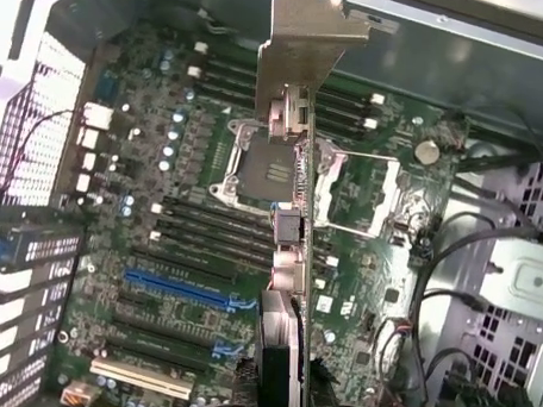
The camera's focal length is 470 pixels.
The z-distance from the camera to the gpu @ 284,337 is 13 cm.
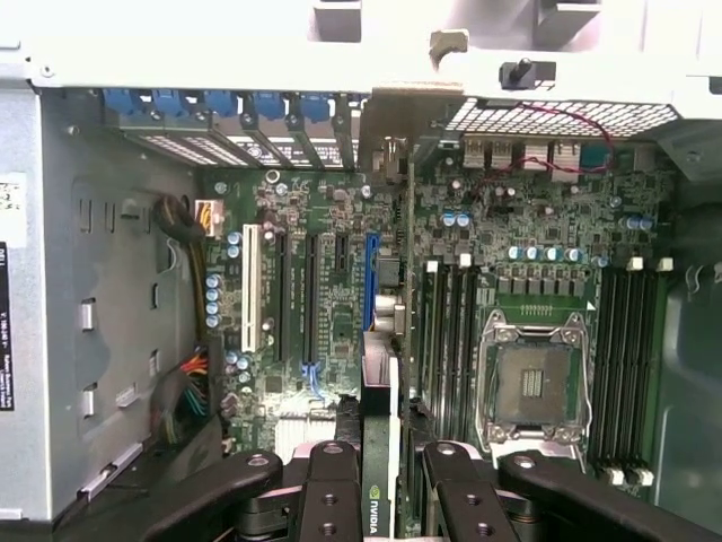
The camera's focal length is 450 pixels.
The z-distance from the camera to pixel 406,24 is 31 cm.
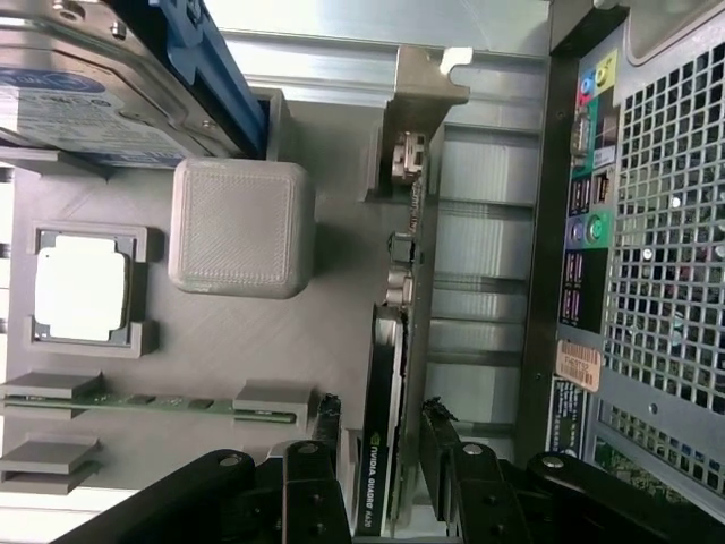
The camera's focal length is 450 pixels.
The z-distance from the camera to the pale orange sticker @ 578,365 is 20 cm.
